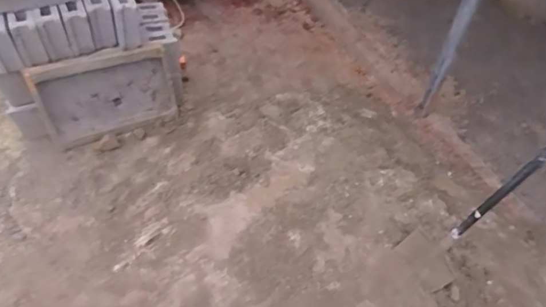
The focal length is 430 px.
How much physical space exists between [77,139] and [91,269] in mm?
750

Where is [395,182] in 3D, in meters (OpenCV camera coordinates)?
(0.561, 0.131, 1.945)

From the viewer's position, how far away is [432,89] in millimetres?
2409

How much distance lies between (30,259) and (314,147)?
130.3cm

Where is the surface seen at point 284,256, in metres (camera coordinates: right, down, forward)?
(0.046, 0.395, 1.641)

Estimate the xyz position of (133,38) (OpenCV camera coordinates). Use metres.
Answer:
(-0.650, -0.542, 2.157)

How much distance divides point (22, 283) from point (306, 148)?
4.259ft

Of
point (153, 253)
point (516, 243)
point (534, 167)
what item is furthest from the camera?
point (516, 243)

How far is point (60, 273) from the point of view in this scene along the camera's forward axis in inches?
70.84

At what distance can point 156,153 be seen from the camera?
7.345 ft

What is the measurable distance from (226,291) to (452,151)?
1516 millimetres

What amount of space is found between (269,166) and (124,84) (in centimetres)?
85.3

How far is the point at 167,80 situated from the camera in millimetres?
2280

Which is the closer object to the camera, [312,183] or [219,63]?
[312,183]

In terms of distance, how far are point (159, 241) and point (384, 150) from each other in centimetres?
117.9

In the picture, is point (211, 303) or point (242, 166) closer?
point (211, 303)

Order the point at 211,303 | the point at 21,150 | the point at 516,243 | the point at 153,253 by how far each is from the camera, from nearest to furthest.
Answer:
the point at 211,303, the point at 153,253, the point at 516,243, the point at 21,150

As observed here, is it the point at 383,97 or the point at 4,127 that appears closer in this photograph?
the point at 4,127

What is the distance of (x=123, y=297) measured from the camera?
5.556 ft

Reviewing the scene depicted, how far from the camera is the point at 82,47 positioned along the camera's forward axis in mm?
2084

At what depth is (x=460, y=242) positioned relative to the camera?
1.878 meters

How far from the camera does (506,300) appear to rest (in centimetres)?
174.7

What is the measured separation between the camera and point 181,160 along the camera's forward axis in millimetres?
2079
